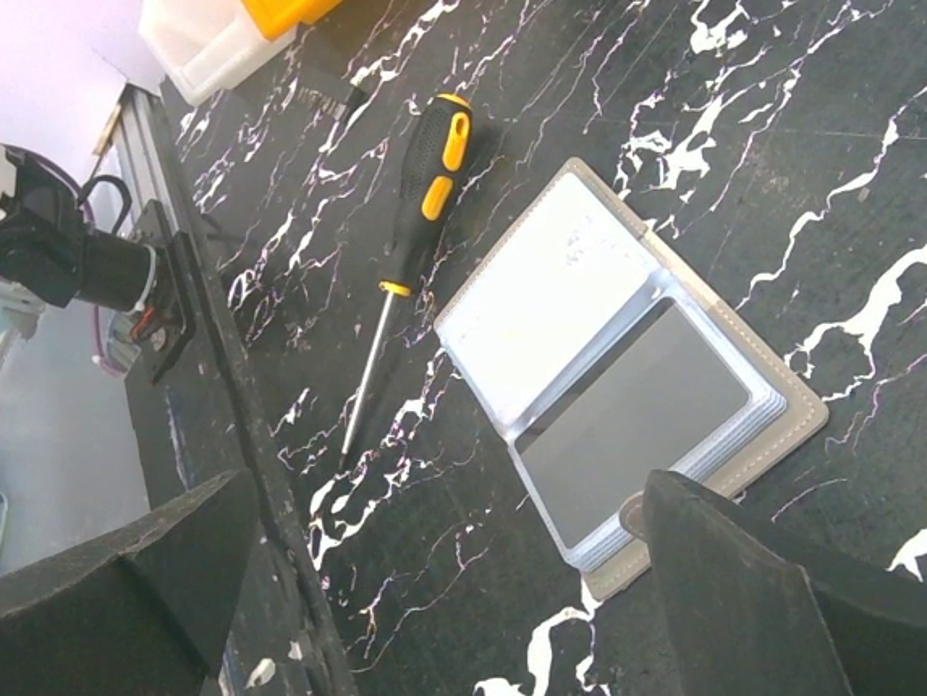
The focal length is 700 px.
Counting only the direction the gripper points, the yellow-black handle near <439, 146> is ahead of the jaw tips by 23.5 cm.
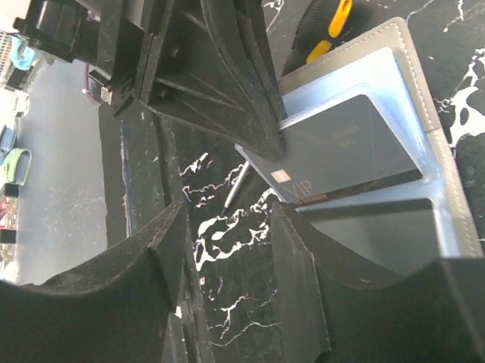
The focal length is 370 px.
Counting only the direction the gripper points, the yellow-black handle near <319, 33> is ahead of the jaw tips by 15.2 cm.
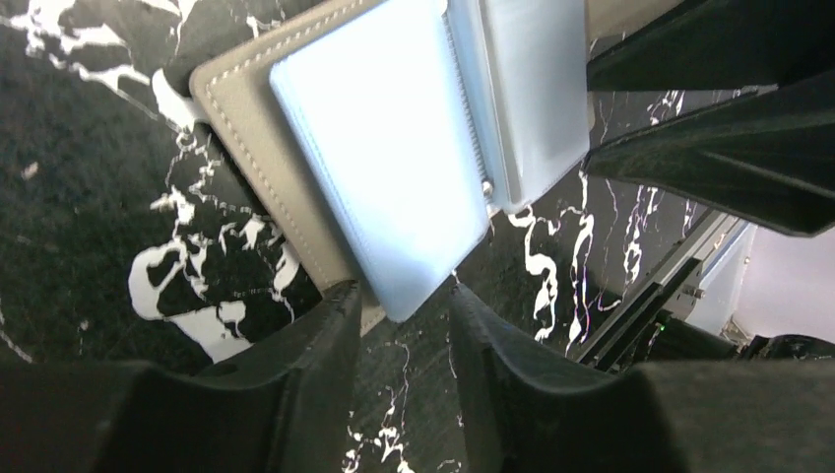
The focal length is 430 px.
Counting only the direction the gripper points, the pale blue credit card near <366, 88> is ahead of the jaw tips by 2.5 cm.
